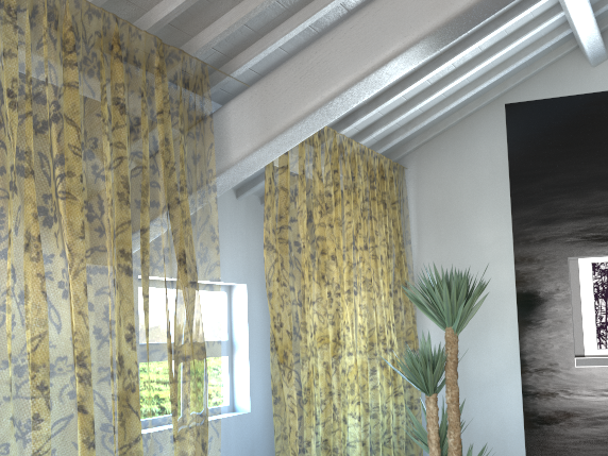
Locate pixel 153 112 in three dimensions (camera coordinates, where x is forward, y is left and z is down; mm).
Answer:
(9019, 1449, -1115)

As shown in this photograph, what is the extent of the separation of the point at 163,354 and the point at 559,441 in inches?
178

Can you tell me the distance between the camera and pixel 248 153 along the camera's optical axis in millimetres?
4766

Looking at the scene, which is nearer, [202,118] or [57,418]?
[57,418]

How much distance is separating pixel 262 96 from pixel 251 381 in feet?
9.14

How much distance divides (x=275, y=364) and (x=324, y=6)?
9.31 m

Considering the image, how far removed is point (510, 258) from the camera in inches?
294

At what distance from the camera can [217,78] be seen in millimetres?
5063

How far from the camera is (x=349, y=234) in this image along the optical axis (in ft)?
64.3

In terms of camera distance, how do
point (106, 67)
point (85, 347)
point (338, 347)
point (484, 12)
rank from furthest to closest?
point (338, 347) → point (85, 347) → point (106, 67) → point (484, 12)

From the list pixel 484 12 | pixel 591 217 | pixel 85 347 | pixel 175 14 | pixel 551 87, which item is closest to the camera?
pixel 175 14

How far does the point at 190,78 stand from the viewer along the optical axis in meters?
8.62

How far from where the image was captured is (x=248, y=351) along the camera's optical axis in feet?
22.5

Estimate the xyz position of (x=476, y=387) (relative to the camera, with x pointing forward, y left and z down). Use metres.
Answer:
(7.47, -1.35, 1.25)

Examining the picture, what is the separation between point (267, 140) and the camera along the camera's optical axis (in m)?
4.73

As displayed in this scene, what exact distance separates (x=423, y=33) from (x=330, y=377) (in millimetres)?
13372

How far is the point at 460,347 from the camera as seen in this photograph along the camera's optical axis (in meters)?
7.54

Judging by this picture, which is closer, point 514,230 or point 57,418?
point 514,230

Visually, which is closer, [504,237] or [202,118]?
[504,237]

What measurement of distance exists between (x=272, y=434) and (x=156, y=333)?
2.38 m

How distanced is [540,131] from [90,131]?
4.50 metres

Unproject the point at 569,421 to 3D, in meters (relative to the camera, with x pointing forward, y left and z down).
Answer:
(5.59, -1.55, 1.13)

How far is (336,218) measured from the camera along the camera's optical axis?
19.1 meters
